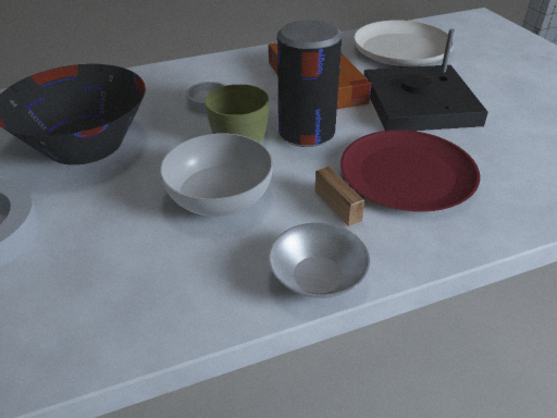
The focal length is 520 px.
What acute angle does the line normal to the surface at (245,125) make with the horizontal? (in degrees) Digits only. 4
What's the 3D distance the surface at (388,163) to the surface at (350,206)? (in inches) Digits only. 4
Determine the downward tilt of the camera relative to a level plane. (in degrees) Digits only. 41
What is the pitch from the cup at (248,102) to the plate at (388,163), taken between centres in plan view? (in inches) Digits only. 8
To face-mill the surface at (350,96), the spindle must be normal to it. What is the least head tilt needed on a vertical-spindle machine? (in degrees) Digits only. 90
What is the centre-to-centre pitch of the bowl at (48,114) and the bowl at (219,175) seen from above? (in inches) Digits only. 7
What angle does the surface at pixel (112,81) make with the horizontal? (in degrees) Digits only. 59
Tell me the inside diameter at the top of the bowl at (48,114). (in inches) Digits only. 6
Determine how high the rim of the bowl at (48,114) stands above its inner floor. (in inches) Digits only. 2
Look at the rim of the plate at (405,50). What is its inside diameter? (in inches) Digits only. 6
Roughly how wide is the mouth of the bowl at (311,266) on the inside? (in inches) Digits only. 3
